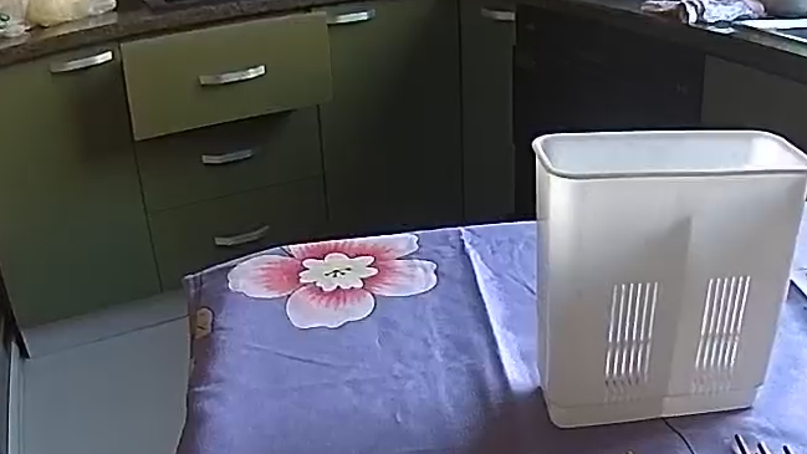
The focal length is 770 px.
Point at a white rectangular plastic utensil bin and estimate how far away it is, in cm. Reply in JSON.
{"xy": [669, 234], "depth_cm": 37.7}
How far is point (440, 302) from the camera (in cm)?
56.8
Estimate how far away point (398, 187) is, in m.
2.069
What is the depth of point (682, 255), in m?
0.384
